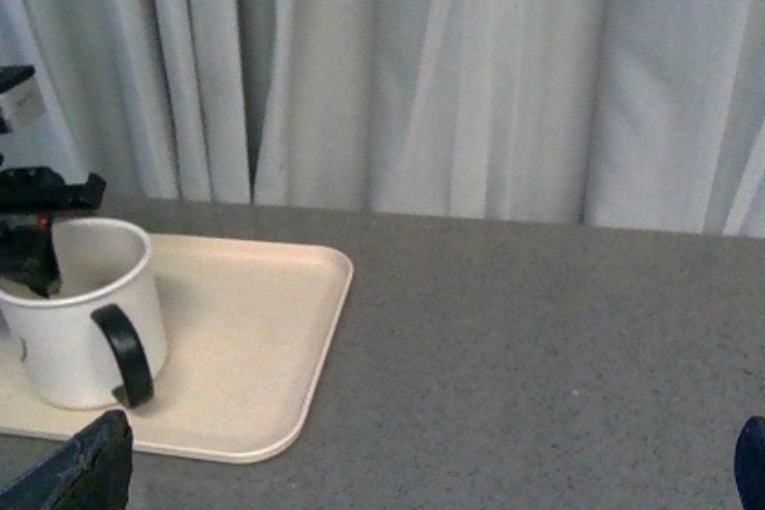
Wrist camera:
Query: Would turning the camera left reduce the error in centring the handle?
Result: Yes
Query: Would moving the gripper right in the camera's view bring it closer to the handle?
Result: No
Query: Was the camera aimed too far right to have the white mug centred?
Result: Yes
Query: In which direction, left or right, would the white mug travel across the frame if it were brought toward the middle?
Result: Right
